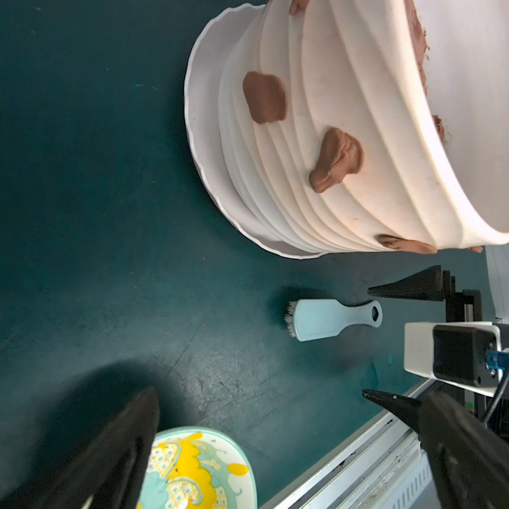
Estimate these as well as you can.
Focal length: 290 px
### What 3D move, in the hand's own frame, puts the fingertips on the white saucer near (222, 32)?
5.4 centimeters to the left, then 12.9 centimeters up, then 20.8 centimeters forward.

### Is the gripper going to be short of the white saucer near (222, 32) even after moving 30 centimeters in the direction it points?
Nope.

